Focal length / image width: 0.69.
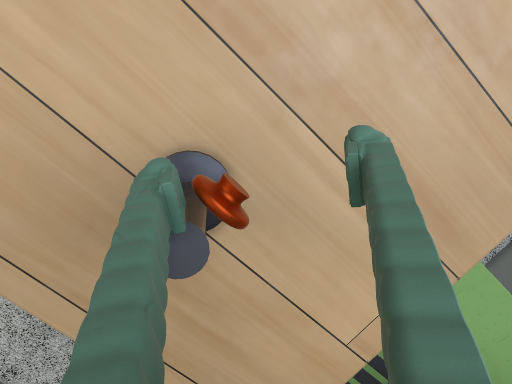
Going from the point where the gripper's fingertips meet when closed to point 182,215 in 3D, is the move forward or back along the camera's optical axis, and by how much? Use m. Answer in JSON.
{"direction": "back", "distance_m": 0.026}

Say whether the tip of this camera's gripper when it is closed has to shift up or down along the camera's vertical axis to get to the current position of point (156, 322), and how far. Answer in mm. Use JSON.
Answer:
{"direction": "down", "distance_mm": 55}

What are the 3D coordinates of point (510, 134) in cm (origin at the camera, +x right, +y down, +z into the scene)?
(28.7, -6.5, 40.2)

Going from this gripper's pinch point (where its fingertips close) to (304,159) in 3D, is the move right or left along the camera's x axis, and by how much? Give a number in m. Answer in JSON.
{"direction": "right", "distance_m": 0.048}

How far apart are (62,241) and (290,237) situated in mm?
247

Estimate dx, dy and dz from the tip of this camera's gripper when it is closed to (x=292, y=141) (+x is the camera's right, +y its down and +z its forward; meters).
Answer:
(0.035, -0.041, 0.143)

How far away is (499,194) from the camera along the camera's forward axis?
1.382 ft

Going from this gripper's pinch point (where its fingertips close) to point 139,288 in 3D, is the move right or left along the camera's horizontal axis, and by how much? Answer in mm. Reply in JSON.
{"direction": "left", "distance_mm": 41}

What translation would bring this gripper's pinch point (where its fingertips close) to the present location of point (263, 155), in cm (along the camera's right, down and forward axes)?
(0.4, -2.6, 14.4)

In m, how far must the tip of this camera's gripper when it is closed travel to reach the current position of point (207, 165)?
0.14

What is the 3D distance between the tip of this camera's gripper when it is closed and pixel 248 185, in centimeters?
15.2

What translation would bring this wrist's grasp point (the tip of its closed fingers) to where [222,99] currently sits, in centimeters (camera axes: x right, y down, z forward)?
(-3.8, -8.0, 12.4)

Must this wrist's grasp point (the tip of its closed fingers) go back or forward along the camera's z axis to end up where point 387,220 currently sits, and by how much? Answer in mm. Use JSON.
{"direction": "back", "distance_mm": 109}

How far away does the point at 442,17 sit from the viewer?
35.9 centimetres

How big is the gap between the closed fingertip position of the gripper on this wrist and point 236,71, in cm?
16.0

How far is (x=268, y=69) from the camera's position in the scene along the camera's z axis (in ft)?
1.16

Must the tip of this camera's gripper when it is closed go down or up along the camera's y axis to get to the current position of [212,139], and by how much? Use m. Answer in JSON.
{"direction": "up", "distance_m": 0.041}

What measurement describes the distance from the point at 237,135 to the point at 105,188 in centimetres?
14.7

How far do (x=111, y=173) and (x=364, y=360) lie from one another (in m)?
0.39

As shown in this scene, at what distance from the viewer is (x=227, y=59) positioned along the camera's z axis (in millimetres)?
347
